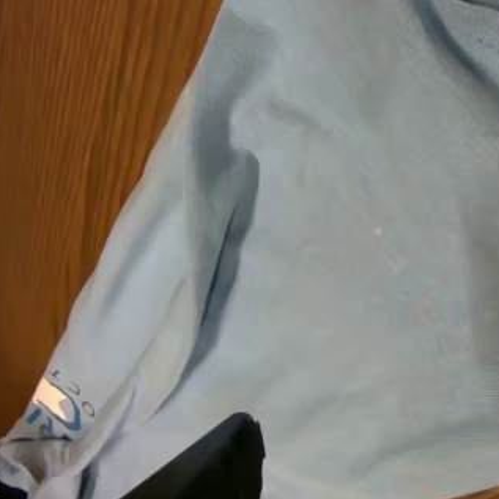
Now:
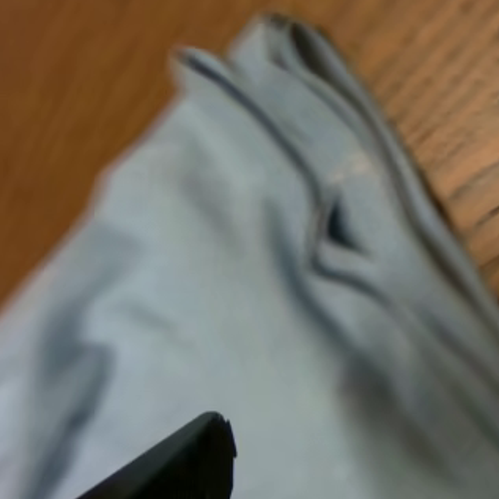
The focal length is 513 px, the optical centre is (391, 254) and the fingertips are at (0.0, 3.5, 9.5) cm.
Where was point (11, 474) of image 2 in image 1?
[190, 289]
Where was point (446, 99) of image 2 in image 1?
out of view
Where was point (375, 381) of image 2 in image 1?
out of view
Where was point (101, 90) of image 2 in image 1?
out of view
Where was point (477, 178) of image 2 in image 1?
out of view
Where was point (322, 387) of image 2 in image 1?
[469, 141]
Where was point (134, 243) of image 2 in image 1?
[266, 32]
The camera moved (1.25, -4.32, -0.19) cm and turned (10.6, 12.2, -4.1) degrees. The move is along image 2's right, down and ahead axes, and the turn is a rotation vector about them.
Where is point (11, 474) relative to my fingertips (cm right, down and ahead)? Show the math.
Match in image 1: (190, 289)
Lens distortion: small
Corrected for the turn = (190, 289) rotated by (-10.6, -12.2, 4.1) degrees = (35, 376)
Shift in y = 376 - 474 = -98 px
Pixels from centre = 376 - 254 = 122 px
Depth = (focal length * move down - pixels from centre * move ahead) / shift = (513 * (-4.32) - 122 * (-0.19)) / (-98) = (-2216.16 - (-23.18)) / (-98) = -2192.98 / (-98) = 22.4 cm
Right of the camera ~ -16.8 cm
Down from the camera ~ 9.8 cm
Offset = (right, down, depth) - fingertips = (-16.8, 9.8, 22.4) - (0.0, 3.5, 9.5) = (-16.8, 6.3, 12.9) cm
Between the fingers? no
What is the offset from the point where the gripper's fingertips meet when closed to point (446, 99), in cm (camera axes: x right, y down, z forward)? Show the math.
Match in image 1: out of view, so can't triangulate
Depth by eye ~ 12.4 cm
Right of the camera = (x - centre x) * depth / focal length = (446 - 391) * 12.4 / 513 = 1.3 cm
Down from the camera = (y - centre y) * depth / focal length = (99 - 254) * 12.4 / 513 = -3.7 cm
Offset = (right, down, depth) - fingertips = (1.3, -3.7, 12.4) - (0.0, 3.5, 9.5) = (1.3, -7.2, 2.9) cm
Between the fingers? no
